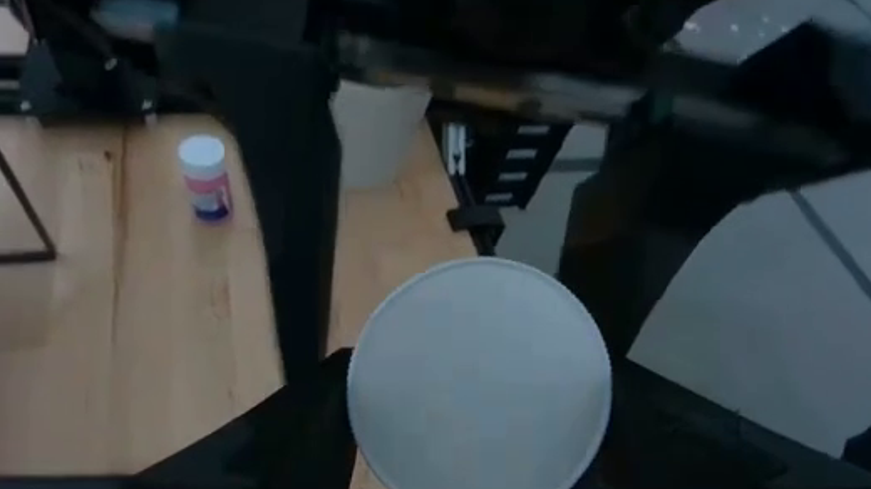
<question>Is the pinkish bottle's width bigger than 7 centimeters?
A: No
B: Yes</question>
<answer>A</answer>
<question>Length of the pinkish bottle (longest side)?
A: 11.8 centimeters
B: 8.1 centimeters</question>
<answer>B</answer>
